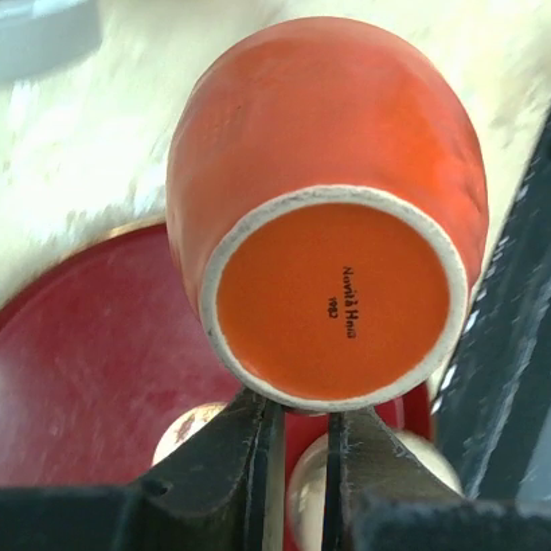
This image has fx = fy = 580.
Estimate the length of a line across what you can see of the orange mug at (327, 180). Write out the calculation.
Real size ≈ 6.1 cm
Endpoints: (327, 18), (327, 410)
Size in the image = 410 - 18 = 392 px
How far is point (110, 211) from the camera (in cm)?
32.1
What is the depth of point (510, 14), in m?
0.454
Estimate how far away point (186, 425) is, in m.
0.342
